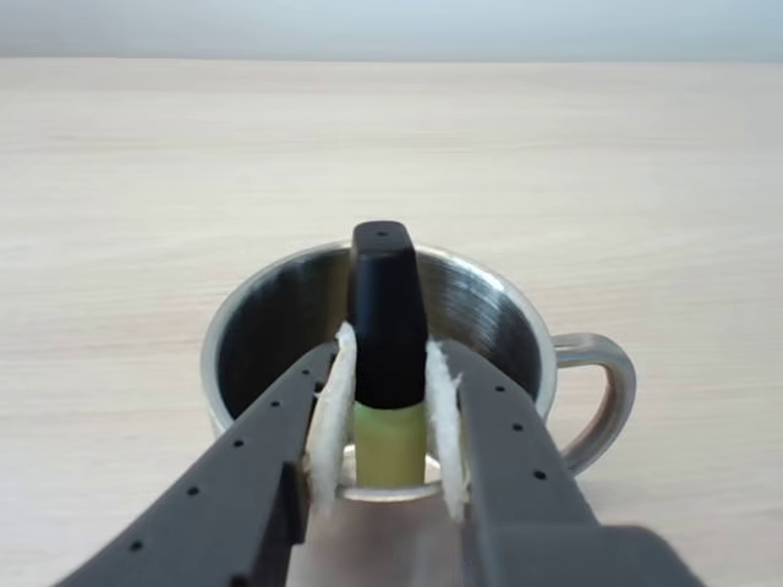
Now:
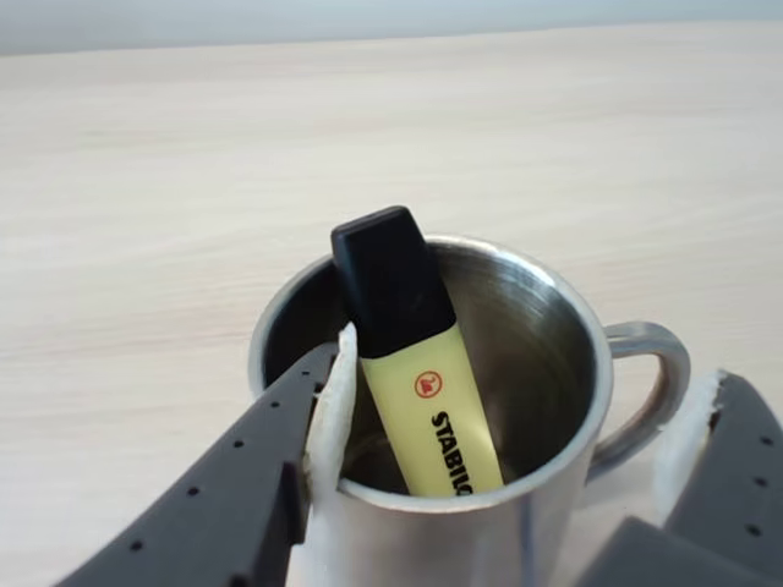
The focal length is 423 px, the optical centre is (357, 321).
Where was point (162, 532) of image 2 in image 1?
on the gripper
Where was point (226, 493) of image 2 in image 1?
on the gripper
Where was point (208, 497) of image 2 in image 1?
on the gripper
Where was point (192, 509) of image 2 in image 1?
on the gripper
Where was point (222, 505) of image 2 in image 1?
on the gripper
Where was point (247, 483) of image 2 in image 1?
on the gripper
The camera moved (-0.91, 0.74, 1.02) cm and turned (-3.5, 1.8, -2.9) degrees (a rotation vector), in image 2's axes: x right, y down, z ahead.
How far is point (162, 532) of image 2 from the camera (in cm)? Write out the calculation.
Match in image 1: it moves with the camera, so can't triangulate
Estimated depth ≈ 6.2 cm
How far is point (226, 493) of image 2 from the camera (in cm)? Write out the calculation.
Match in image 1: it moves with the camera, so can't triangulate
Estimated depth ≈ 6.9 cm
